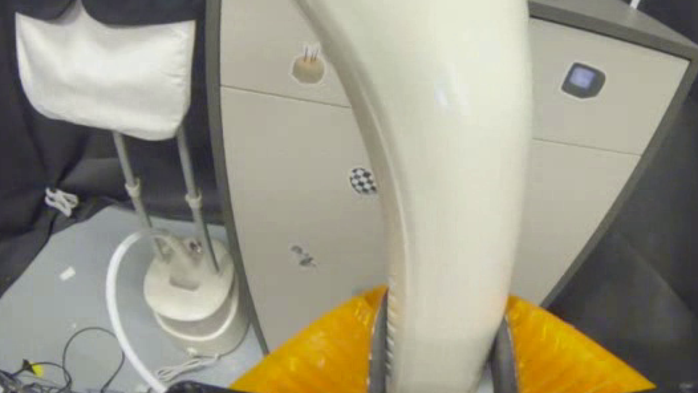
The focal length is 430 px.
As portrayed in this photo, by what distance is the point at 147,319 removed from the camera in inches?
33.20

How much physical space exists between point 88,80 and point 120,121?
84 mm

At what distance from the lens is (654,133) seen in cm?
37.4

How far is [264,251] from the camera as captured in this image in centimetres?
49.4

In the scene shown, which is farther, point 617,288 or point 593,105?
point 617,288

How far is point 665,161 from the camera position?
2.379 ft

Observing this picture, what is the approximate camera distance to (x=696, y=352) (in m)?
0.621

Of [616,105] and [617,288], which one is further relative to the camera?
[617,288]

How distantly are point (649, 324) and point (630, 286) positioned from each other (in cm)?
12.5

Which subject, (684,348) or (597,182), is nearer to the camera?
(597,182)

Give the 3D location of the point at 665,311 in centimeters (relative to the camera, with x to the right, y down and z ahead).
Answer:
(65.1, 33.1, 71.5)

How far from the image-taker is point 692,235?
25.63 inches

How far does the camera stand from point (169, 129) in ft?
1.812

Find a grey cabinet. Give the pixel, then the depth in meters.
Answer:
(597,144), 0.386 meters

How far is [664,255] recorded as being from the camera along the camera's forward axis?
740mm

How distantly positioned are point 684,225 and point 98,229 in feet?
5.133

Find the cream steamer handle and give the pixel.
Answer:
(418, 90)

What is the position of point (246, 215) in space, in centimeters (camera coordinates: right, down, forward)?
(-11.2, 2.7, 45.7)

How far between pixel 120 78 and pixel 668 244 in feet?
3.470
